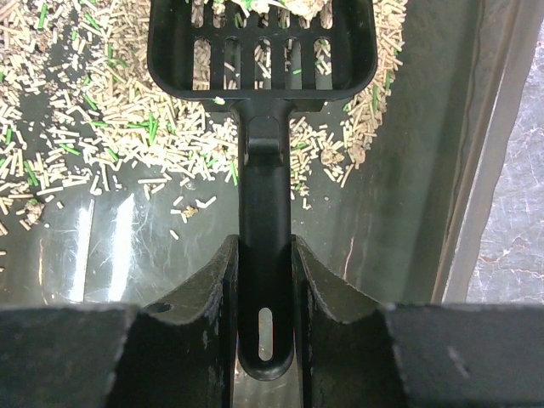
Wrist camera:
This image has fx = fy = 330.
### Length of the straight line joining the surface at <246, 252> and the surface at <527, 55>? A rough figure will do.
around 25 centimetres

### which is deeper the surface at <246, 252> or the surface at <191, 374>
the surface at <246, 252>

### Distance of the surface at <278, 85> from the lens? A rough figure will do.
around 16 centimetres

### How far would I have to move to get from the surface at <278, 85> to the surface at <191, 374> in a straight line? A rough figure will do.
around 14 centimetres

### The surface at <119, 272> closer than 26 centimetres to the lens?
yes

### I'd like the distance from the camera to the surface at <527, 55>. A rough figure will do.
around 23 centimetres

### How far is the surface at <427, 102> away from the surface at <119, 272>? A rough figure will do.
around 22 centimetres

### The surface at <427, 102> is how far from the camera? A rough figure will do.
around 22 centimetres

